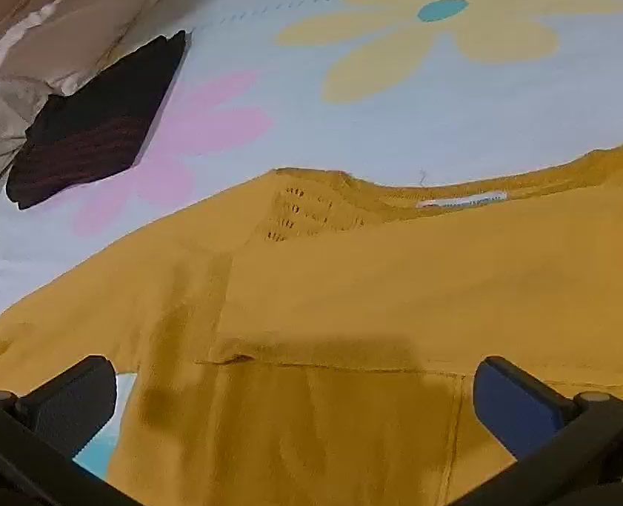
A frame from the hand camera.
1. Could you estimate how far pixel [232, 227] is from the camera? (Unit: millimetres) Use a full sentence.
The range from the camera to pixel [232, 227] is 361mm.
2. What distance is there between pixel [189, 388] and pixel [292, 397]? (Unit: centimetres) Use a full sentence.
A string stretched from pixel [189, 388] to pixel [292, 397] would measure 6cm.
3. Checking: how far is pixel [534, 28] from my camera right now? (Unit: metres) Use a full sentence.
Pixel [534, 28] is at a depth of 0.37m.
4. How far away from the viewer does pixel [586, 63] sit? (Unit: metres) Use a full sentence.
From the lens, pixel [586, 63] is about 0.33m away.
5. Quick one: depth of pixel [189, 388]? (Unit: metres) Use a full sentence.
Pixel [189, 388] is at a depth of 0.28m.
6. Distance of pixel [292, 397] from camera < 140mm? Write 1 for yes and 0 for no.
0
